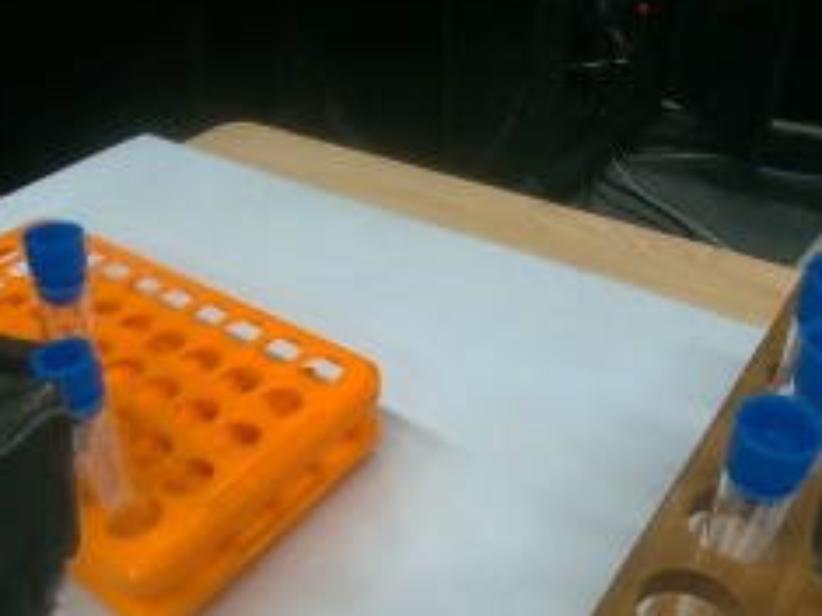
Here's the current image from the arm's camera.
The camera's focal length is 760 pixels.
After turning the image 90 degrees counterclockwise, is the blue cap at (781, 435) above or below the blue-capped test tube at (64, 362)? Above
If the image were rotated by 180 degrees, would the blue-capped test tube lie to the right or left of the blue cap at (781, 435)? Right
